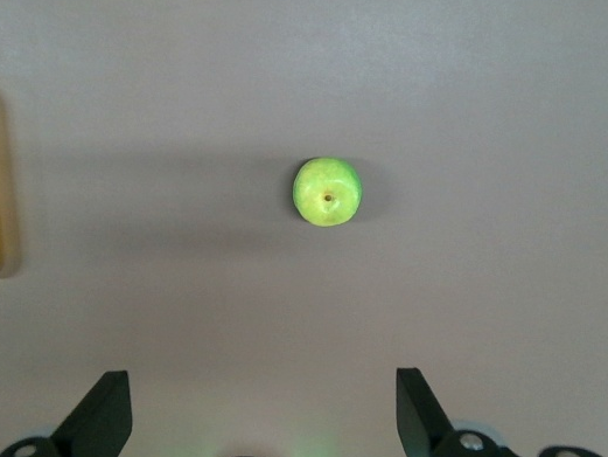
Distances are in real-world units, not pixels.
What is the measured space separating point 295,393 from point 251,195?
0.303 meters

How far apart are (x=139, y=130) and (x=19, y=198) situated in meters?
0.193

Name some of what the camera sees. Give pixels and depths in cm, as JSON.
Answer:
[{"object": "apple", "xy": [327, 192], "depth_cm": 51.6}]

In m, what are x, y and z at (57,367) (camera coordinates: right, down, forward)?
(-0.367, 0.207, 0.665)

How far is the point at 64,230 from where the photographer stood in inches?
23.62

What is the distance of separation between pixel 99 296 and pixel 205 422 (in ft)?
0.820

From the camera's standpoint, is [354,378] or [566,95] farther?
[354,378]

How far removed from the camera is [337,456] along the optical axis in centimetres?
70.6

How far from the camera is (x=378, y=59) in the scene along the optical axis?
1.743ft

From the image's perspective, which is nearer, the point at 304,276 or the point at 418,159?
the point at 418,159

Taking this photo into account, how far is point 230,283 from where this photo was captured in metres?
0.621

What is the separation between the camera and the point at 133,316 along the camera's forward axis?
637mm

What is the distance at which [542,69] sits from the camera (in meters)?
0.533

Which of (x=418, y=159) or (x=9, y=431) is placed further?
(x=9, y=431)

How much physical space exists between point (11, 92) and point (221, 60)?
26.9 centimetres

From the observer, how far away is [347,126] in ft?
1.824

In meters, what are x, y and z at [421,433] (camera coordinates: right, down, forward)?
(0.031, 0.053, 0.120)

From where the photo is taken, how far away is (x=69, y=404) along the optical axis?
68.5 centimetres
